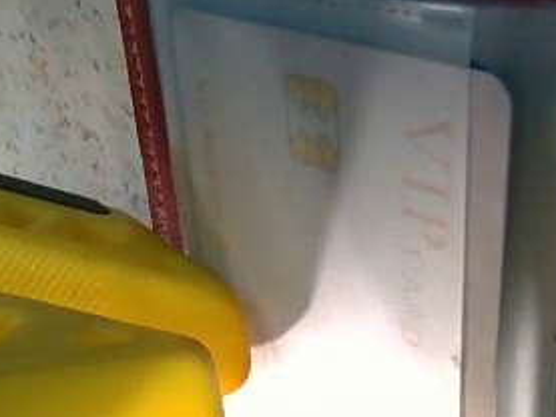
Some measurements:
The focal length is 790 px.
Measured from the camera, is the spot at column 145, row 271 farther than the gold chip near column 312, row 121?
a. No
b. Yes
b.
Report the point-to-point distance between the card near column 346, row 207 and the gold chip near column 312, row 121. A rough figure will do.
1 cm
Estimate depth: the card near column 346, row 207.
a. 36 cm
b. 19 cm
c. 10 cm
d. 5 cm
c.
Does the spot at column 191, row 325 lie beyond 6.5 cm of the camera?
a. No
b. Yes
b.
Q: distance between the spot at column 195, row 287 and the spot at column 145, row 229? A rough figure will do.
2 cm
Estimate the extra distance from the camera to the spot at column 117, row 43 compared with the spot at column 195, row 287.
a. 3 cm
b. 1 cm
a.
